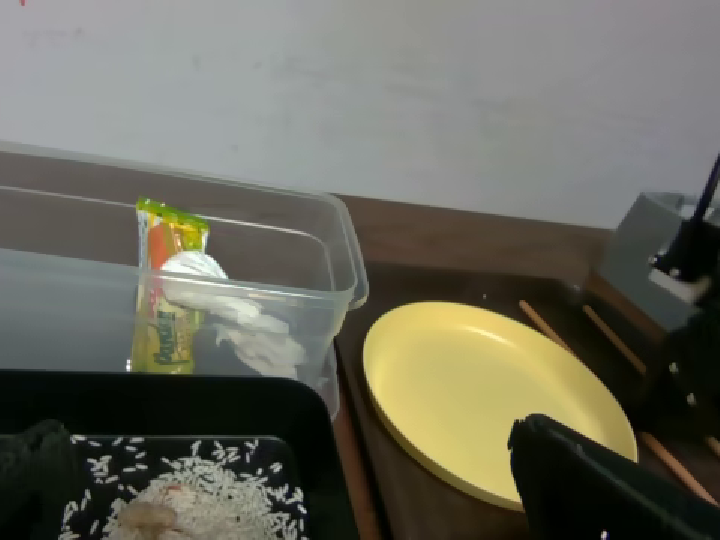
The jaws are nearer to one of the plate near (468, 372) and the chopstick near (674, 465), namely the plate.
To center on the snack wrapper near (174, 231), the arm must translate left.
For the fingertips to be even with the snack wrapper near (174, 231), the arm must advance 25.0 cm.
